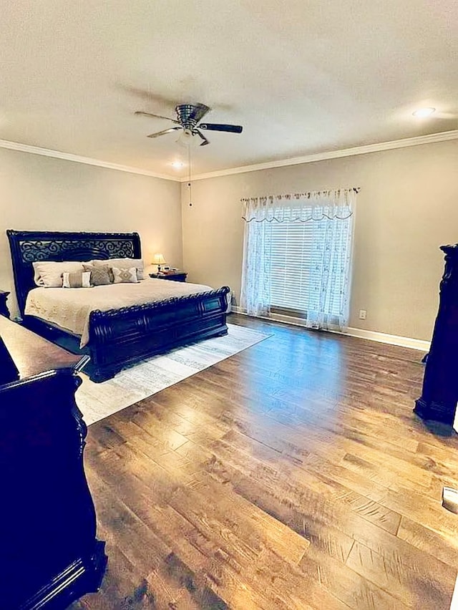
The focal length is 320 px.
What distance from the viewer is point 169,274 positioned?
20.0ft

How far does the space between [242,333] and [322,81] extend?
327cm

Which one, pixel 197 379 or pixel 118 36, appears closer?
pixel 118 36

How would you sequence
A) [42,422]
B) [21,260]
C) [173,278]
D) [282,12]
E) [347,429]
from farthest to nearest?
[173,278]
[21,260]
[347,429]
[282,12]
[42,422]

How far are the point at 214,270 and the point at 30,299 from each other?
10.7ft

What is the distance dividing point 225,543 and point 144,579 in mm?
396

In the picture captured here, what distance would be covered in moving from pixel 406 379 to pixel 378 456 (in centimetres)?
148

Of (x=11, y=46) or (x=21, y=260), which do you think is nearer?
(x=11, y=46)

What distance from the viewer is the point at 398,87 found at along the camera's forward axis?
2598 millimetres

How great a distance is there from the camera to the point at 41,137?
3982 mm

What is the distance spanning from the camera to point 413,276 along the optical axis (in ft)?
13.7

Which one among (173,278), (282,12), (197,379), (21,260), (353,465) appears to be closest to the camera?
(282,12)

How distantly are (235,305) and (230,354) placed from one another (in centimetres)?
220

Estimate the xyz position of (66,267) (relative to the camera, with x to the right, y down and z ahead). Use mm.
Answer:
(-2358, -544, 4578)

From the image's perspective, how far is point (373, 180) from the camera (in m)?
4.32

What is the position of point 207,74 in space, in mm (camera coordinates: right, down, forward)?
(-167, -1765, 2418)

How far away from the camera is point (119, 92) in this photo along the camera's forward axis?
2.72 meters

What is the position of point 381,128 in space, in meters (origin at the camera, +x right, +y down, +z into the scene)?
(1.73, -2.00, 3.59)

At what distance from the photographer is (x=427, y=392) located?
260 centimetres

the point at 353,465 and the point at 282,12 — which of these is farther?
the point at 353,465

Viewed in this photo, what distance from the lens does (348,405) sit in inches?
111

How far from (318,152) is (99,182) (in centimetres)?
353

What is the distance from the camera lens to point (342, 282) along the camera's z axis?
4.68m
